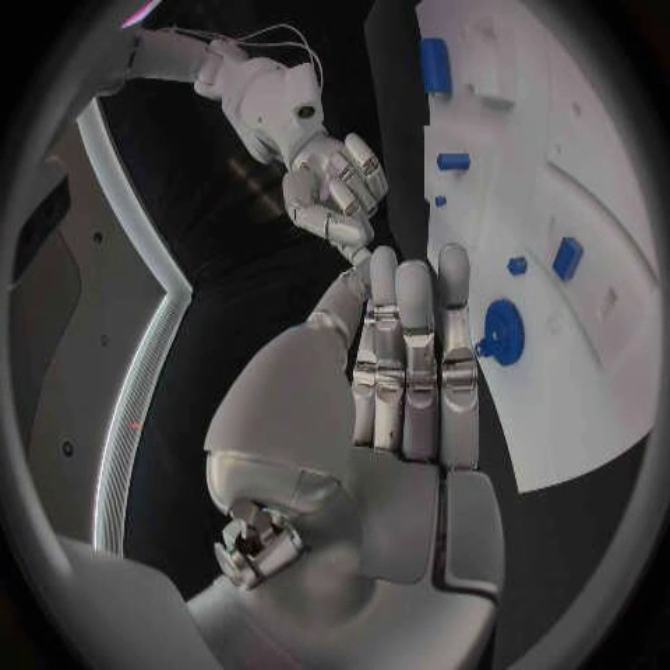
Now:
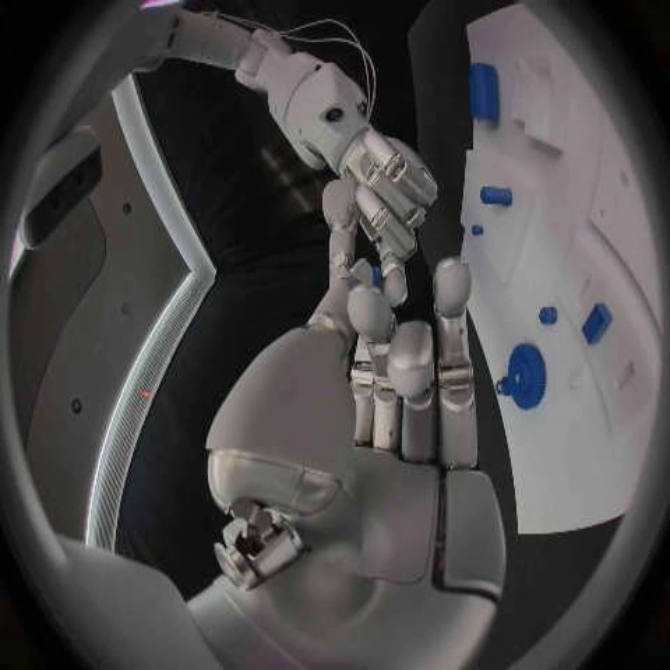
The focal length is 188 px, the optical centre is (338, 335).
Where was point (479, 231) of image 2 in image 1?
[442, 201]
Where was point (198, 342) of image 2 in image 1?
[181, 363]
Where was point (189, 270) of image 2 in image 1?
[164, 291]
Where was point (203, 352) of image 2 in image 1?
[186, 372]
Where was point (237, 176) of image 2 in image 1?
[205, 189]
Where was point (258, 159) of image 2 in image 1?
[224, 169]
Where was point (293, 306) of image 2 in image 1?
[271, 311]
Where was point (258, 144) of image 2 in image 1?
[222, 154]
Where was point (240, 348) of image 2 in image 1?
[223, 361]
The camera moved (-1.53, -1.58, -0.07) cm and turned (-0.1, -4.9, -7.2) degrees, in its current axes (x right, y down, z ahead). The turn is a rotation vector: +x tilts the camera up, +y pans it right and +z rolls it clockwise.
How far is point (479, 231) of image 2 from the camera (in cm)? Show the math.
In image 1: (442, 201)
Lens distortion: too large to triangulate
Depth ≈ 20.9 cm
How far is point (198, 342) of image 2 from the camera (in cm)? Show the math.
In image 1: (181, 363)
Lens distortion: too large to triangulate
Depth ≈ 102.0 cm
